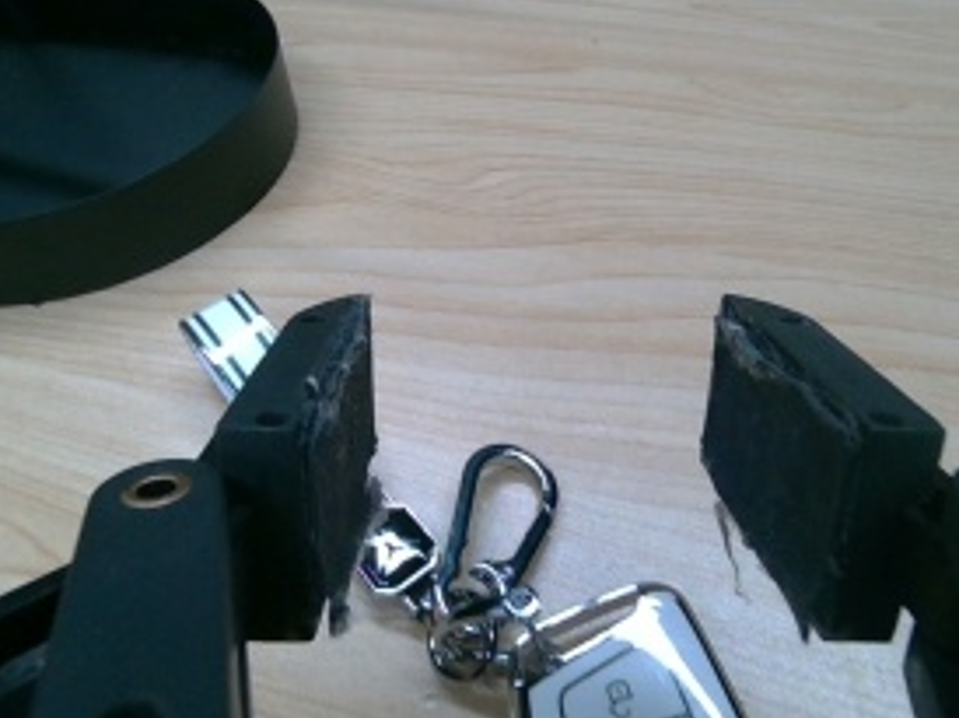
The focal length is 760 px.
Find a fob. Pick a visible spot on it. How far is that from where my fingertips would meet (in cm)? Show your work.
Where the fingertips would meet: pixel (541, 373), depth ≈ 11.2 cm
Fob: pixel (621, 681), depth ≈ 12.2 cm
Ahead = object depth - fingertip depth = 12.2 - 11.2 = 1.0 cm
Right of the fingertips ≈ 1.4 cm
Down from the fingertips ≈ 5.0 cm
Distance = √(ahead² + right² + down²) = √(1.0² + 1.4² + 5.0²) = 5.3 cm
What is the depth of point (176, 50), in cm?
31.1
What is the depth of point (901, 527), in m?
0.073
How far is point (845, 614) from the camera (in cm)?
7.6
